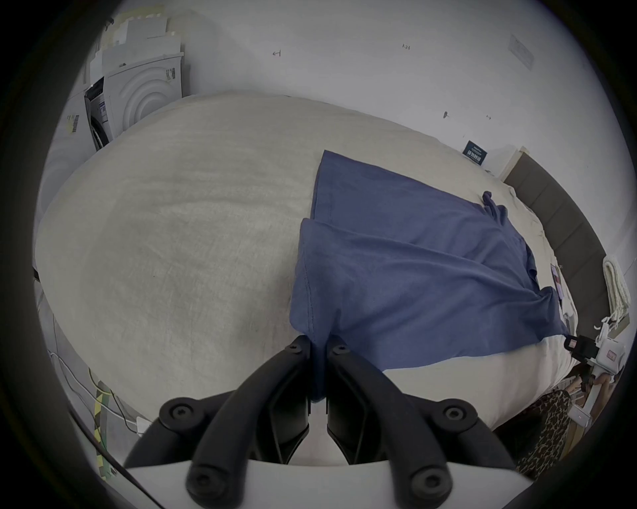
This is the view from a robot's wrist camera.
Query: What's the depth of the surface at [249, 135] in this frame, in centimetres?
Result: That's 33.1cm.
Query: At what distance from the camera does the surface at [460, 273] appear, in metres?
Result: The camera is 0.205m from the surface at [460, 273].
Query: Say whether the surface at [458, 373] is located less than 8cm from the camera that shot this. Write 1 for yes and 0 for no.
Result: 0
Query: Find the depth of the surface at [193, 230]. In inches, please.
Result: The depth is 7.1in.
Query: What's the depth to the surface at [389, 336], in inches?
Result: I'd say 6.2in.
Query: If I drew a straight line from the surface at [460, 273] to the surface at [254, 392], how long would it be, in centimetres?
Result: Roughly 26.3cm.
